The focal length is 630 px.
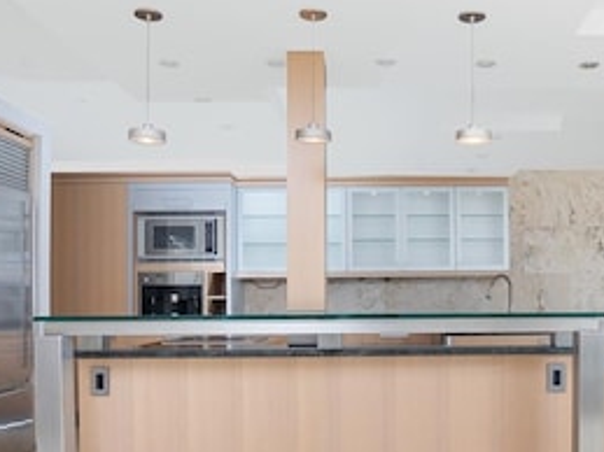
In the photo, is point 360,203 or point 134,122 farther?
point 360,203

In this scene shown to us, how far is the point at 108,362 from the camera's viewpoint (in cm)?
279

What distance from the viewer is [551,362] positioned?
251cm

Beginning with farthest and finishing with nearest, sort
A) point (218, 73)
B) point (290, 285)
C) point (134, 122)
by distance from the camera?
point (134, 122)
point (218, 73)
point (290, 285)

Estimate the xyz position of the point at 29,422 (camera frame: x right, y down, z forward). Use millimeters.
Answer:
(-1819, 1385, 4631)

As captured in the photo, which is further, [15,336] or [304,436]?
[15,336]

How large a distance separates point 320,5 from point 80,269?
4530 mm

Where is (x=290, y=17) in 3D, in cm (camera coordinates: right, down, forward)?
(-2, -91, 300)

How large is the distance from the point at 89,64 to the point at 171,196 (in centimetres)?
283

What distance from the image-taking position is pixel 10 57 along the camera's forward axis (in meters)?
3.91

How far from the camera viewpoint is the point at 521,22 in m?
2.89

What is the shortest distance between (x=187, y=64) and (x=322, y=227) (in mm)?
1183

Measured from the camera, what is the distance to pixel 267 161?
256 inches

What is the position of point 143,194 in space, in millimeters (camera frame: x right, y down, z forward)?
(-1455, -258, 6605)

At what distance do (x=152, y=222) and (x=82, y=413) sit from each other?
3879 millimetres

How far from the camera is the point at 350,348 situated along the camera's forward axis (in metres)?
2.66

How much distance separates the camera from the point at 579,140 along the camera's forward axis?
5.29m

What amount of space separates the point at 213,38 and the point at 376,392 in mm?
1862

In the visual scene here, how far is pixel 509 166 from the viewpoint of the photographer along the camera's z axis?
6.29m

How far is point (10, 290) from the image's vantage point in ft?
14.5

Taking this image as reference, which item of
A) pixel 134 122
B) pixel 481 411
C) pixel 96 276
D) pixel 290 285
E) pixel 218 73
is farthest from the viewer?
pixel 96 276

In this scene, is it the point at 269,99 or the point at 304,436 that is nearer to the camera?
the point at 304,436

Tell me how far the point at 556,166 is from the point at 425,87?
303 cm
